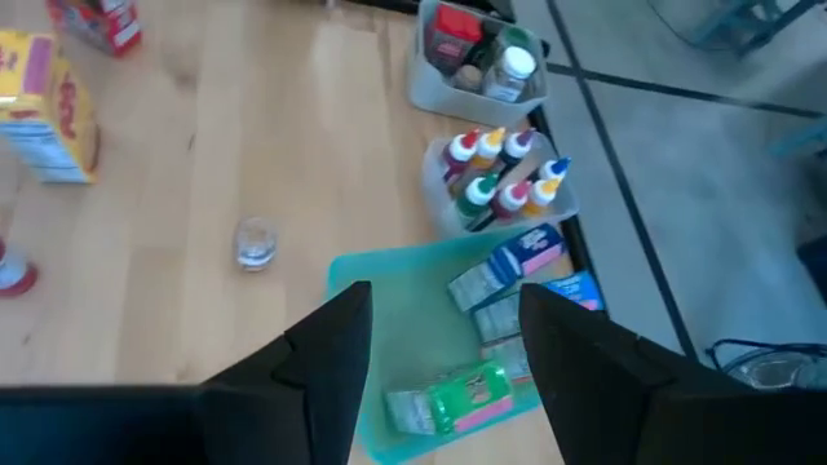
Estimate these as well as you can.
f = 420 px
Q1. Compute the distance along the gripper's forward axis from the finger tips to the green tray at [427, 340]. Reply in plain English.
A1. The gripper's remaining advance to be level with the green tray at [427, 340] is 296mm.

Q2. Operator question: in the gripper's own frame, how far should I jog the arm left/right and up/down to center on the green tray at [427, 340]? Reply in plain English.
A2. Aligning the claw with the green tray at [427, 340] in the tool frame takes 6mm to the right and 222mm down.

